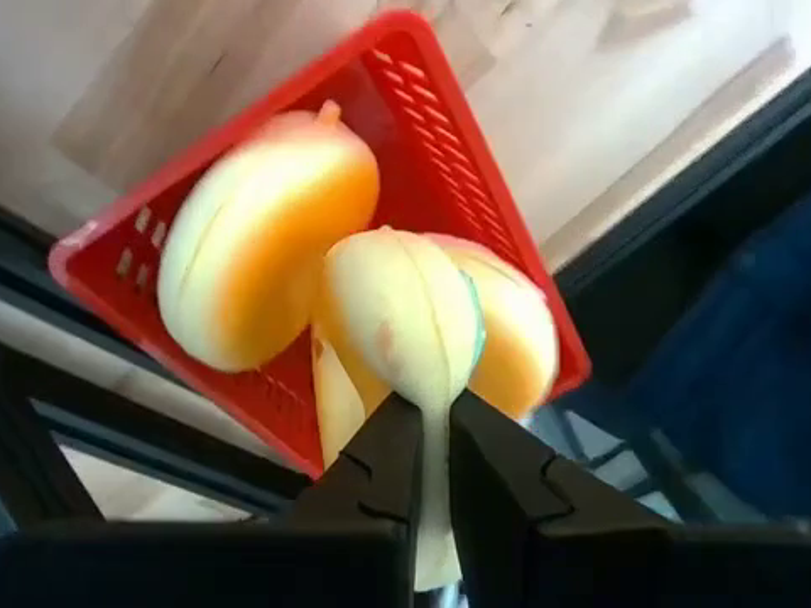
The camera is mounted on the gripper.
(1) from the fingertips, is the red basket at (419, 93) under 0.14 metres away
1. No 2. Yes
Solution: 2
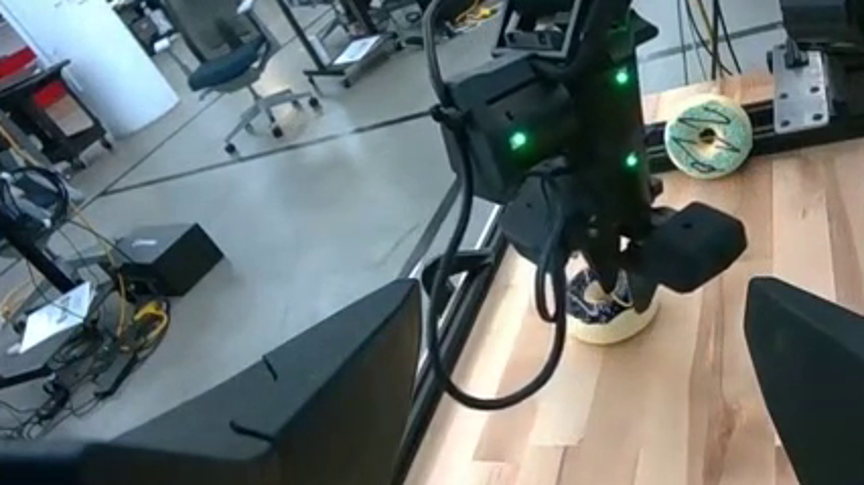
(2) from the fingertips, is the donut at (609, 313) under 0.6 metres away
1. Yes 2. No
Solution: 1
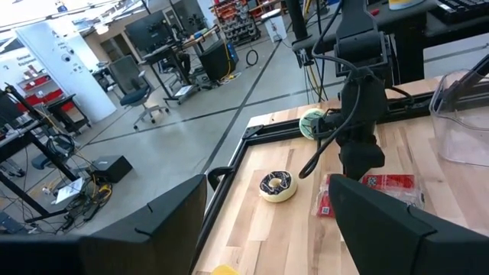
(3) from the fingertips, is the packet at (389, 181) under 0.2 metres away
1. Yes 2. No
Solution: 2
